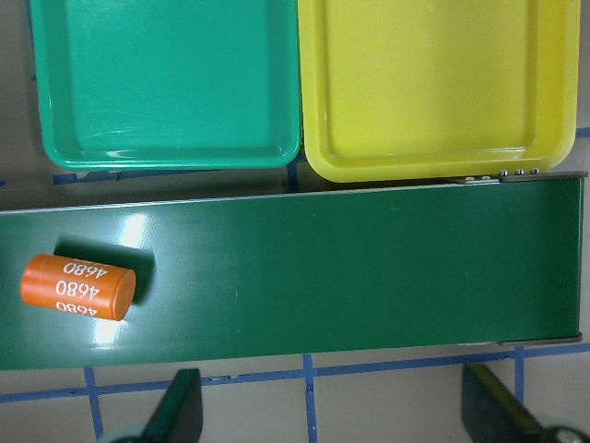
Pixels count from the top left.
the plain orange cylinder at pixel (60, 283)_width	46 millimeters
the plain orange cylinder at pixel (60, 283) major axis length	93 millimeters
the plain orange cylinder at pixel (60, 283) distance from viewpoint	371 millimeters
